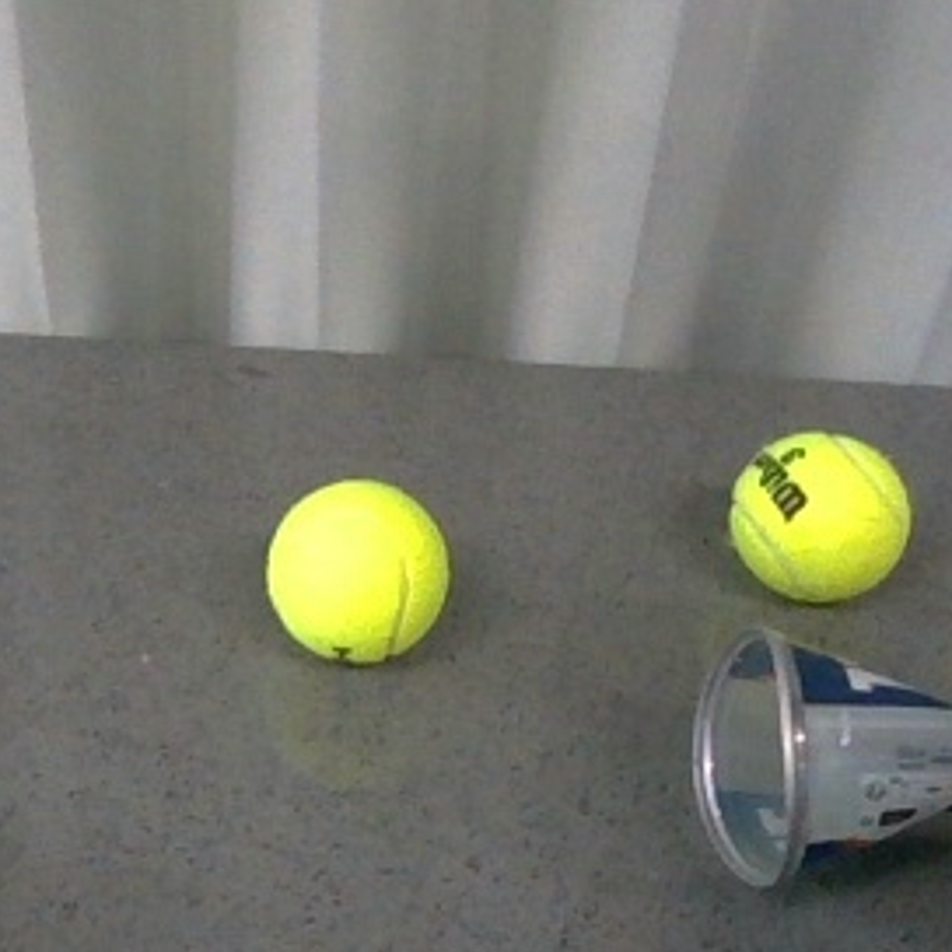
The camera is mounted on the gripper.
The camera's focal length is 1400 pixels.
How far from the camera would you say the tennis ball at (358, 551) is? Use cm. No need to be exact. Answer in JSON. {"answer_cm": 50}
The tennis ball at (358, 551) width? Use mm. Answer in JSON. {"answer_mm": 66}
